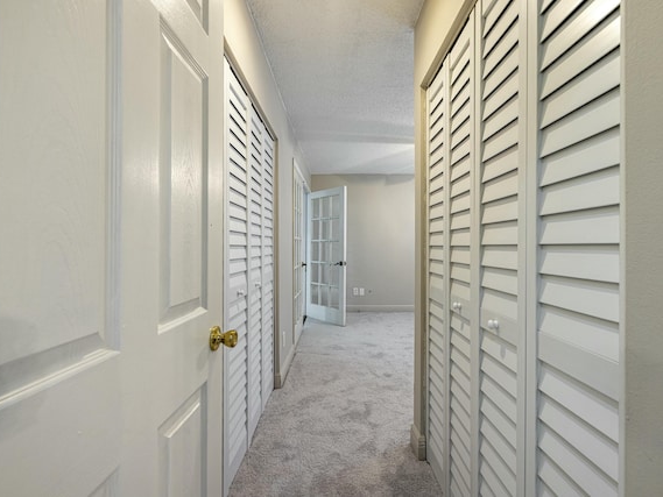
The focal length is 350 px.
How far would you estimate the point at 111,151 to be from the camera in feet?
1.70

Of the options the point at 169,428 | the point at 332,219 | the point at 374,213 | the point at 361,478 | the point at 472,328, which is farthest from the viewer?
the point at 374,213

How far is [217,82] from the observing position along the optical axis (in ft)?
3.07

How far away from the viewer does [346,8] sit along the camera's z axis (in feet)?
6.02

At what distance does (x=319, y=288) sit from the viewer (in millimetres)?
5408

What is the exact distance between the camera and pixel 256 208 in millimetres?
2179

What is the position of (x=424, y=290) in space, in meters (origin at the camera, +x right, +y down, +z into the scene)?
(0.49, 0.22, 1.82)

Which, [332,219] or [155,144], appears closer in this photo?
[155,144]

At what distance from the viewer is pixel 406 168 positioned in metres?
5.49

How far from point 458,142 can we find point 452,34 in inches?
17.4

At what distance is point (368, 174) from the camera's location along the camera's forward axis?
6.00 meters

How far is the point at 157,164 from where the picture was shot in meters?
0.64

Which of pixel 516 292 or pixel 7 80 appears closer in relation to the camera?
pixel 7 80

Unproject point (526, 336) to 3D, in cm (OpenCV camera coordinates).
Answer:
(48, 22, 84)

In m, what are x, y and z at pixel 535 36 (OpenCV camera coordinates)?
(0.47, -0.49, 0.79)

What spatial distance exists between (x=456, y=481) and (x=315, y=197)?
14.5 ft

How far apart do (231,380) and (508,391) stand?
1170mm

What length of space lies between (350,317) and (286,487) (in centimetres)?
392

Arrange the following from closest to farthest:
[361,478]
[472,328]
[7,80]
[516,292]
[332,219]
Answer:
1. [7,80]
2. [516,292]
3. [472,328]
4. [361,478]
5. [332,219]

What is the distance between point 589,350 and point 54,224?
0.86 m

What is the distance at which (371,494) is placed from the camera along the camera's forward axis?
1.58 metres

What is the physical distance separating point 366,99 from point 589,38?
2473 millimetres

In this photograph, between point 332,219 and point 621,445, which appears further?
point 332,219
